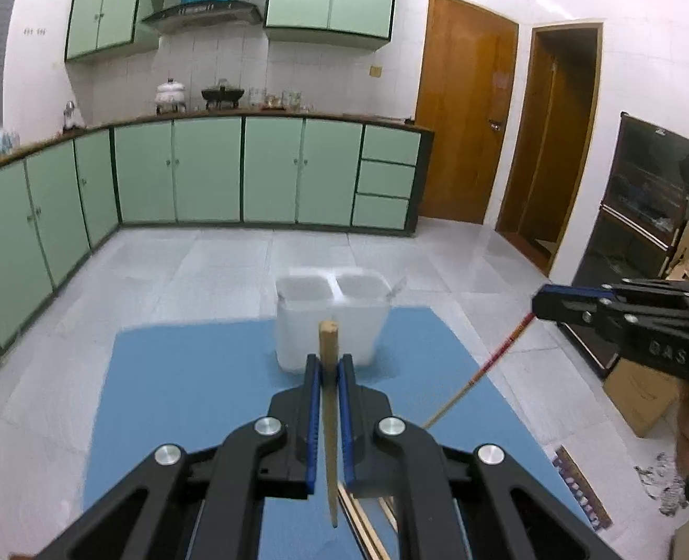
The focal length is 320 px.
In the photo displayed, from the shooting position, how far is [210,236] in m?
1.938

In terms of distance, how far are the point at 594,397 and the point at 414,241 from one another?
155.1 centimetres

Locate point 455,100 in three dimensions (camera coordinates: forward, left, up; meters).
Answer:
(2.275, -0.944, 1.503)

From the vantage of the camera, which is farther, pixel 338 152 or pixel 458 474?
pixel 338 152

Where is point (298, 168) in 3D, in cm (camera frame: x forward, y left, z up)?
(191.7, 28.1, 69.9)

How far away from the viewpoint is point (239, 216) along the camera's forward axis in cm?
202.8

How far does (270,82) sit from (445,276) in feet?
6.123

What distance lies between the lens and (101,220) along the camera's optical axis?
1607mm

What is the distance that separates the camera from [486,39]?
77.99 inches

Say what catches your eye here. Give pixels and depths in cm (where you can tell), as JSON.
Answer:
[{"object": "white two-cup holder", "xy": [297, 342], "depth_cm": 40.3}, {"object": "blue mat", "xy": [201, 389], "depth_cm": 37.8}, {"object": "red-patterned chopstick", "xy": [489, 365]}, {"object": "plain wooden chopstick", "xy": [330, 415], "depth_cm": 12.3}]

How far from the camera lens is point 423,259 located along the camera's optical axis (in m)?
2.001

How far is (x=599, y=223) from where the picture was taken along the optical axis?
1.211m

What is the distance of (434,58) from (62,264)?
2.927 m

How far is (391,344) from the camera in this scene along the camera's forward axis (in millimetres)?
511

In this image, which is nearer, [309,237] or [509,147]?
[309,237]

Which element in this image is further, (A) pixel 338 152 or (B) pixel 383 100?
(B) pixel 383 100

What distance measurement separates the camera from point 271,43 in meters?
1.873

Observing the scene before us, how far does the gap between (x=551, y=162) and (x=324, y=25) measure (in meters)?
2.291
